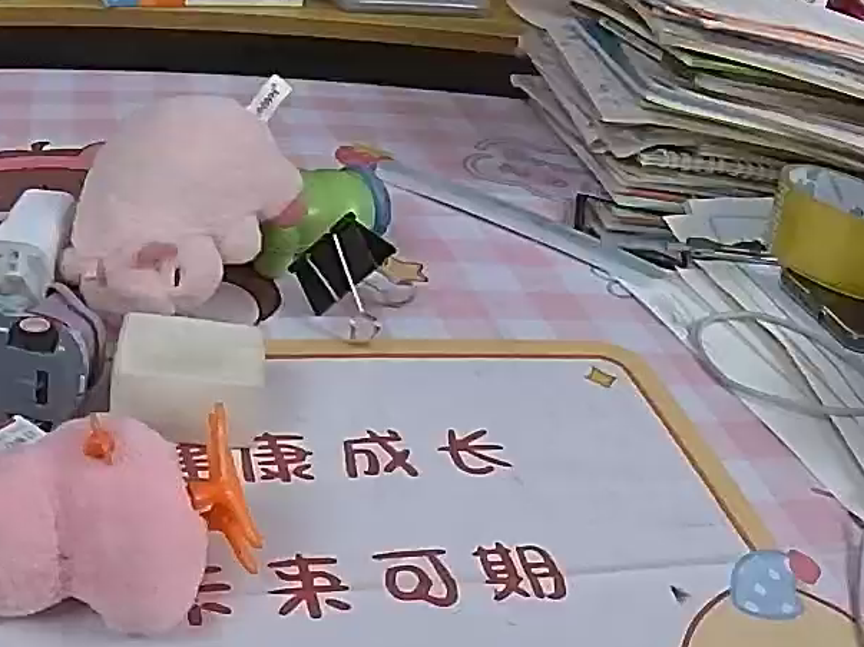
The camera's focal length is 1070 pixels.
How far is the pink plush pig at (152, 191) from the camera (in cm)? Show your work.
Actual size ~ 7.4 cm
Endpoints: (102, 146), (230, 262)
Size in pixels = sqrt((230 - 102)**2 + (262 - 146)**2) = 173 px
Distance from the camera = focal length * actual size / size in pixels = 1070 * 7.4 / 173 = 45.8 cm
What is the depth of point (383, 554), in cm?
36.1
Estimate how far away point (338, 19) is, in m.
0.750
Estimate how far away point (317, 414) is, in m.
0.421
